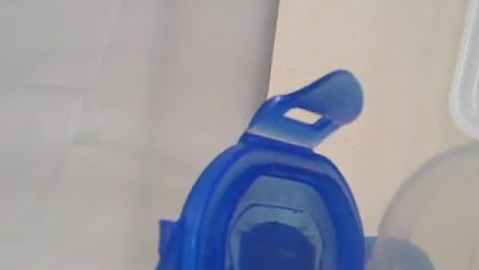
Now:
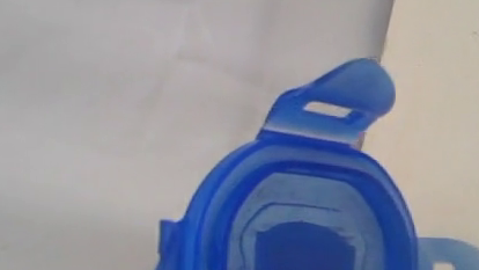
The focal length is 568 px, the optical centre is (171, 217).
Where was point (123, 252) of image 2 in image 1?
out of view
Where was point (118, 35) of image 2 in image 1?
[14, 126]
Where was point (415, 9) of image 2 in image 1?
[289, 85]
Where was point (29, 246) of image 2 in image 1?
out of view
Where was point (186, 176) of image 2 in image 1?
[94, 255]
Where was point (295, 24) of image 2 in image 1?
[184, 104]
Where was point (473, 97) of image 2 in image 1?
[345, 161]
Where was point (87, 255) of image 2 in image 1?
out of view
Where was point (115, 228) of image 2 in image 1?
out of view
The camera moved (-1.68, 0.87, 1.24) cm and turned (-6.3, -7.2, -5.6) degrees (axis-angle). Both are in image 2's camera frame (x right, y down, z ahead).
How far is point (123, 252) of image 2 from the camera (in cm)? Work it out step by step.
In image 1: out of view, so can't triangulate
Estimated depth ≈ 44.3 cm
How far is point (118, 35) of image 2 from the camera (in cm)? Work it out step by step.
In image 1: (14, 126)
Lens distortion: small
Corrected for the turn = (14, 126) rotated by (6.3, 7.2, 5.6) degrees = (98, 52)
Parallax in x = 98 - 118 = -20 px
Pixels from centre = 98 - 171 = -73 px
Depth = (focal length · move right - pixels from centre · move ahead) / parallax = (568 · (-1.68) - (-73) · 1.24) / (-20) = (-954.24 - (-90.52)) / (-20) = -863.72 / (-20) = 43.2 cm
